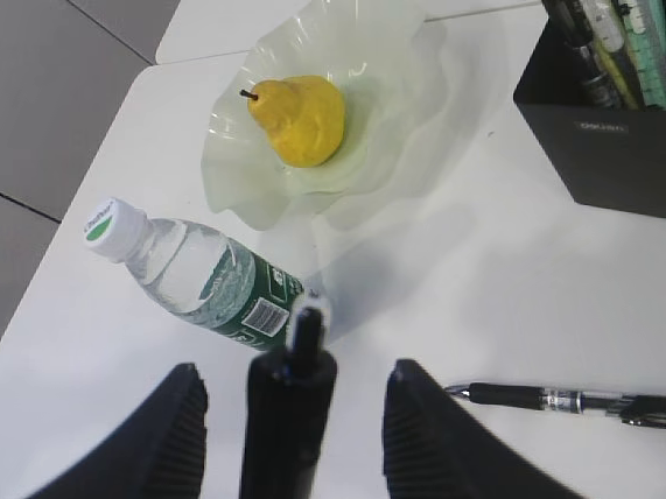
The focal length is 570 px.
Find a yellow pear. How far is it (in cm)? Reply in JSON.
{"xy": [299, 110], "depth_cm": 44.3}
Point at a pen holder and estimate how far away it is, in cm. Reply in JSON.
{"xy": [608, 154], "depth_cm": 26.5}
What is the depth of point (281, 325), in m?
0.382
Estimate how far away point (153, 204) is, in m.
0.647
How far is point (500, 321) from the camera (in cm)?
33.5
